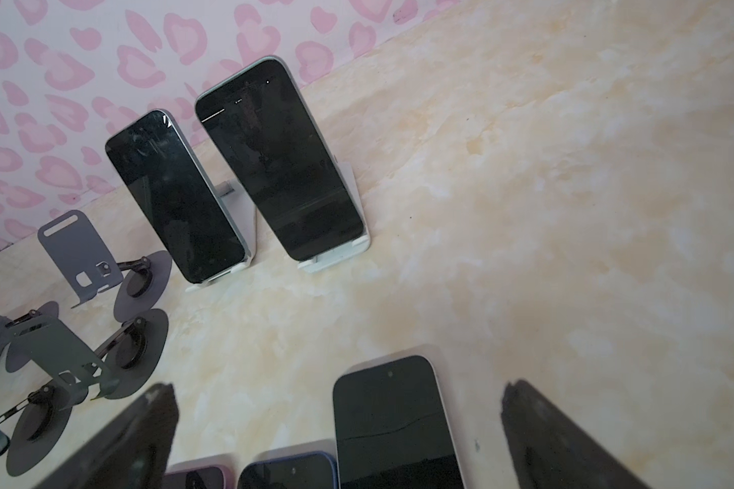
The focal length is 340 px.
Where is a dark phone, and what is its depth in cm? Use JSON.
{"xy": [395, 448], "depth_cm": 19.6}
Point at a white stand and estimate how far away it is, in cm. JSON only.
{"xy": [354, 247], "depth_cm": 28.8}
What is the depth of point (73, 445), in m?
0.316
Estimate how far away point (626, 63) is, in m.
0.286
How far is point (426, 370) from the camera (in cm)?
21.1
